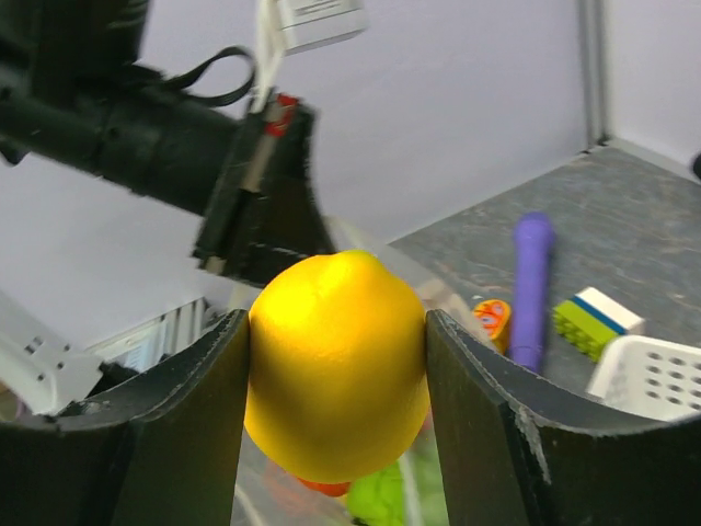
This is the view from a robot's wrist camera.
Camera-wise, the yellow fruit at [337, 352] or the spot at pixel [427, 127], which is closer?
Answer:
yellow fruit at [337, 352]
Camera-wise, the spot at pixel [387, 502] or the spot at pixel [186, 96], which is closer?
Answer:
spot at pixel [186, 96]
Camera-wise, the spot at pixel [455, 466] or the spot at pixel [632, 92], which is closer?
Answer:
spot at pixel [455, 466]
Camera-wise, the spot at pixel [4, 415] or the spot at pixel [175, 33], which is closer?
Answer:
spot at pixel [175, 33]
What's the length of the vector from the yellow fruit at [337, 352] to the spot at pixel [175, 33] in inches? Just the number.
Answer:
23.6
